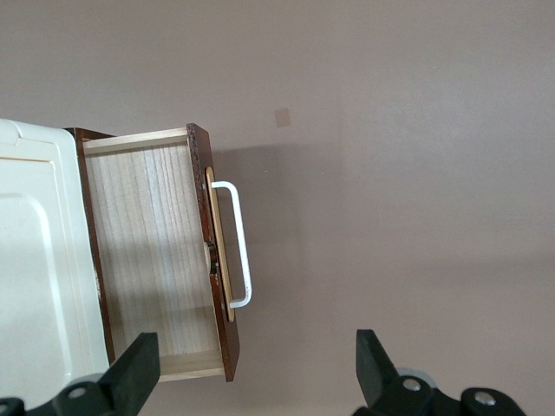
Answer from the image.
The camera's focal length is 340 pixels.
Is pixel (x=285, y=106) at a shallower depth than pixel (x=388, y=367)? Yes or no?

no

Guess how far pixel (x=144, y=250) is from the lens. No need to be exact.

approximately 0.43 m

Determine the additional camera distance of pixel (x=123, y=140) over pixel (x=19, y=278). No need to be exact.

approximately 0.11 m

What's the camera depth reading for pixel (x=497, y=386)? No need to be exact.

approximately 0.59 m

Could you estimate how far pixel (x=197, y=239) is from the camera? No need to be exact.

approximately 0.43 m

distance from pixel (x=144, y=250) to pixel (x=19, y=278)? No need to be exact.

approximately 0.15 m

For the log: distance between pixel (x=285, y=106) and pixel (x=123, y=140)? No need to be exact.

approximately 0.27 m

